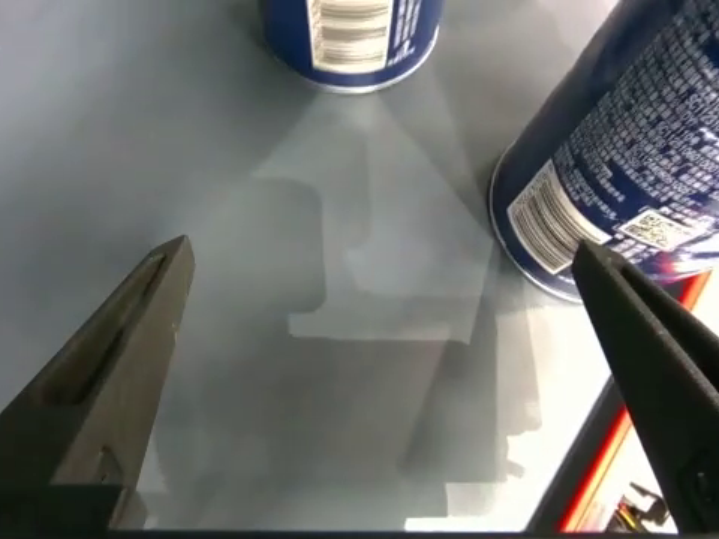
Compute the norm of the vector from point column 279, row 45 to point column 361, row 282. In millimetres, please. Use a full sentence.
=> Between point column 279, row 45 and point column 361, row 282, the distance is 87 mm.
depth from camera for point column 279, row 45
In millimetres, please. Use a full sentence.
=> From the viewpoint of this photo, point column 279, row 45 is 171 mm away.
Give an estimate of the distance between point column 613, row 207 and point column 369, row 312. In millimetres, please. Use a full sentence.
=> Measured point to point, point column 613, row 207 and point column 369, row 312 are 75 mm apart.
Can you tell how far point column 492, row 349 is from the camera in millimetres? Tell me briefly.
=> Point column 492, row 349 is at a depth of 152 mm.
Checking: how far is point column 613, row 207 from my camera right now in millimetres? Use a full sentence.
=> Seen from the camera, point column 613, row 207 lies at a depth of 110 mm.
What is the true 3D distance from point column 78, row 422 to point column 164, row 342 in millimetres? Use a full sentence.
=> The actual distance between point column 78, row 422 and point column 164, row 342 is close to 33 mm.
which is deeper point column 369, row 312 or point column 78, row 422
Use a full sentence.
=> Out of point column 369, row 312 and point column 78, row 422, the one further from the camera is point column 369, row 312.
